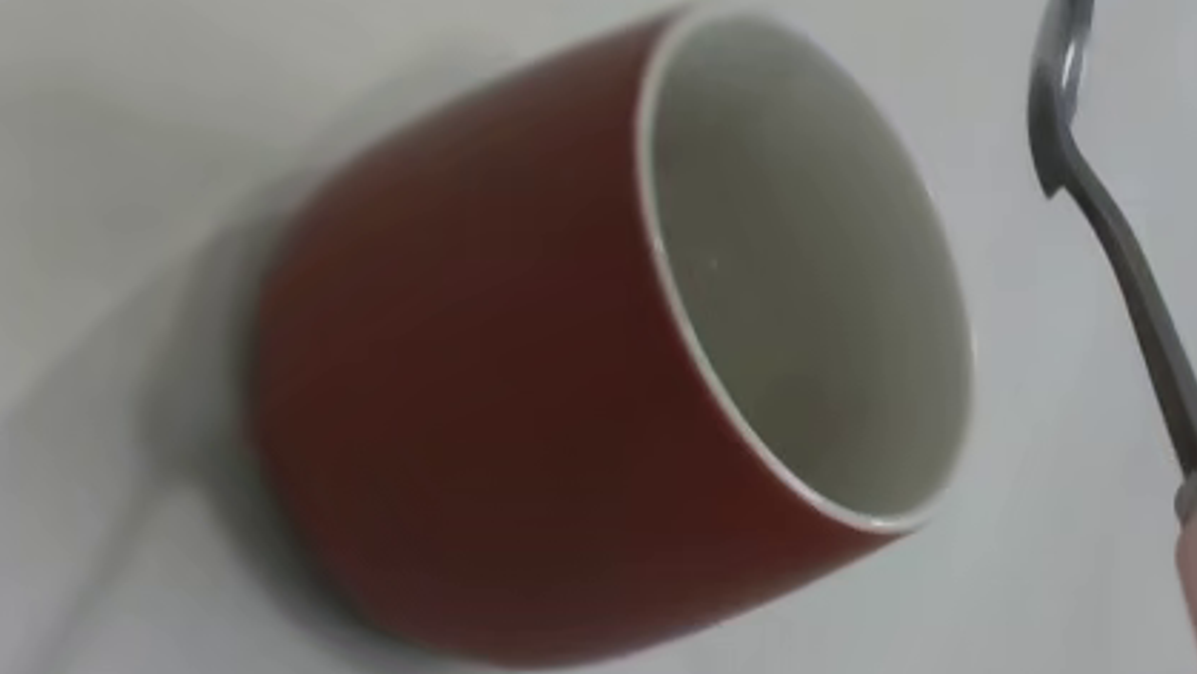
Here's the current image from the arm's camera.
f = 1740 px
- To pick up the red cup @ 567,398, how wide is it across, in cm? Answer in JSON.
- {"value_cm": 11.4}
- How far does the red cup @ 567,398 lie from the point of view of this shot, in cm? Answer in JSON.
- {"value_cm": 23.3}
